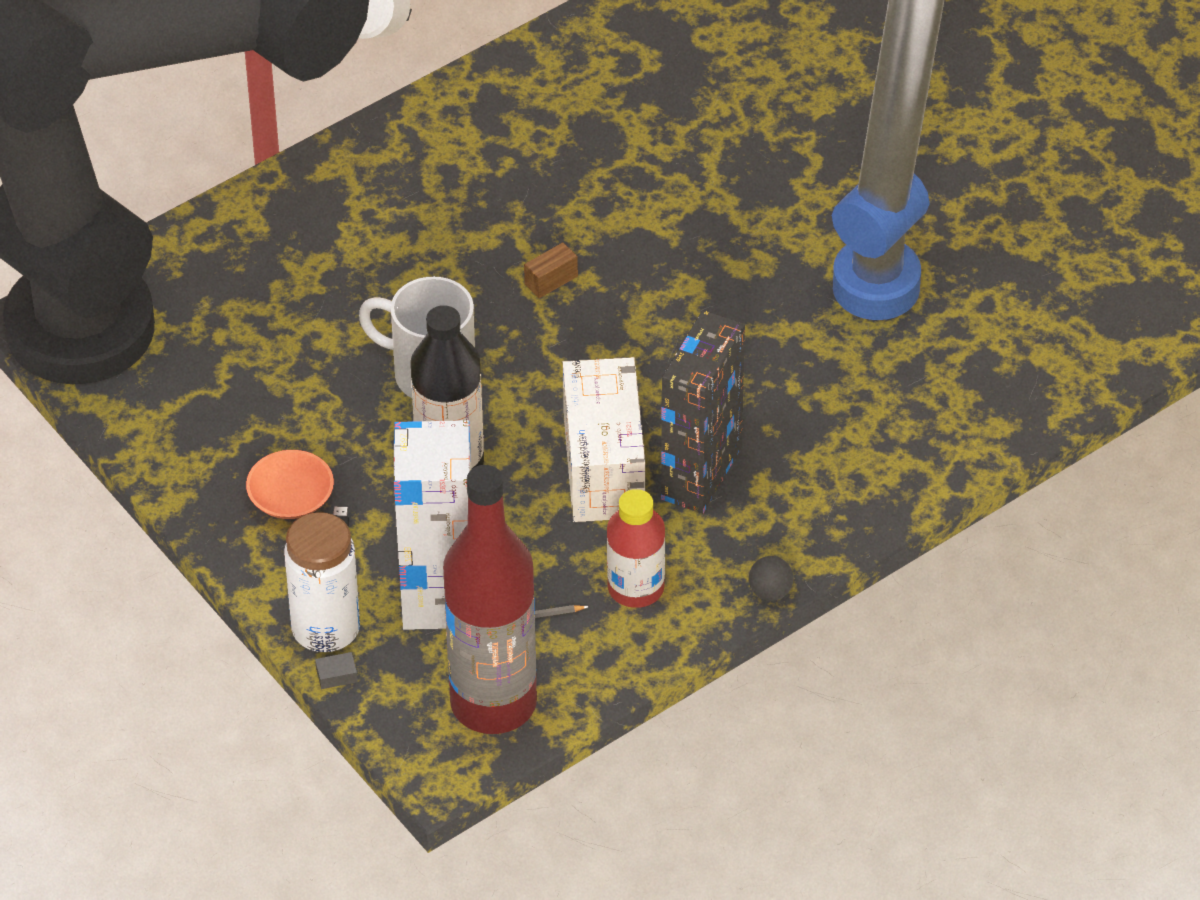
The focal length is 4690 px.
Query: Tell me the distance from the camera to the bowl at [289, 484]. (in m) Answer in a sentence.
Result: It's roughly 4.25 meters from the lens.
Query: Identify whichever of the box at [602, 435] and the surface at [14, 637] lies farther from the camera. Answer in a sentence.
Result: I think the surface at [14, 637].
Query: Say the depth of the surface at [413, 293]. (in m) Tell me briefly.
Result: Roughly 4.31 meters.
Query: From the camera, how far is the jar at [322, 582], in m? Answer in a sentence.
Result: I'd say 4.05 meters.
Query: For this image, determine the depth of the bottle at [448, 377]. (in m) Tell me briefly.
Result: Close to 4.15 meters.
